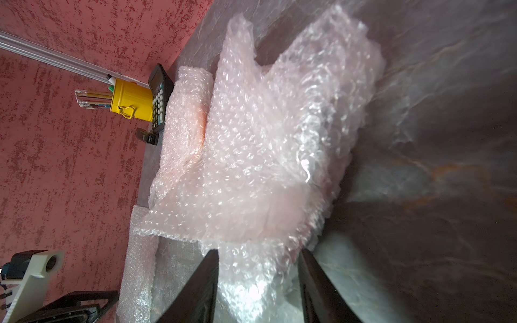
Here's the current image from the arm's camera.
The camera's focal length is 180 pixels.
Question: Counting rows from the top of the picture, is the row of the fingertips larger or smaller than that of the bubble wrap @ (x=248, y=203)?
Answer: Larger.

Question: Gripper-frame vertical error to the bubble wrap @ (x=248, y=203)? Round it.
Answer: Up by 0.01 meters.

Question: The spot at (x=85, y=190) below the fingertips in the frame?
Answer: No.

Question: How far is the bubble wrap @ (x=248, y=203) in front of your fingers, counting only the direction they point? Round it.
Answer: About 0.03 meters.

